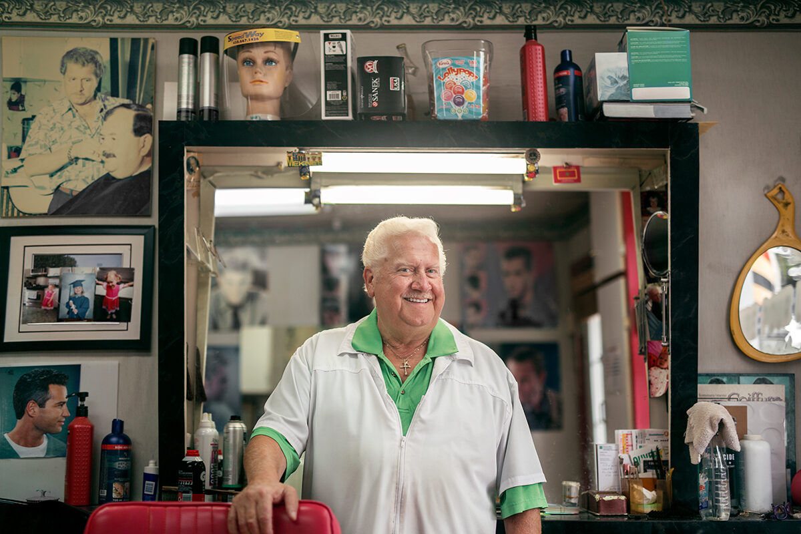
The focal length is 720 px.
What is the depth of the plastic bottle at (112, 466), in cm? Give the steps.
Endpoints: (117, 418), (113, 501)
True size: about 33.4 cm
Size in the image = sqrt((117 - 113)^2 + (501 - 418)^2) = 83 px
Distance = focal length * true size / size in the image = 720 * 33.4 / 83 = 289.7 cm
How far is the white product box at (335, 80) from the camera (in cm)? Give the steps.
Endpoints: (337, 30), (339, 119)
True size: about 35.0 cm
Size in the image = sqrt((339 - 337)^2 + (119 - 30)^2) = 89 px
Distance = focal length * true size / size in the image = 720 * 35.0 / 89 = 283.1 cm
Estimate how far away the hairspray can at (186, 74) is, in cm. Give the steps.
Endpoints: (188, 37), (186, 120)
True size: about 33.3 cm
Size in the image = sqrt((188 - 186)^2 + (120 - 37)^2) = 83 px
Distance = focal length * true size / size in the image = 720 * 33.3 / 83 = 288.9 cm
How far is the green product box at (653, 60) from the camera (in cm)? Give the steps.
Endpoints: (657, 27), (657, 101)
True size: about 28.6 cm
Size in the image = 101 - 27 = 74 px
Distance = focal length * true size / size in the image = 720 * 28.6 / 74 = 278.3 cm
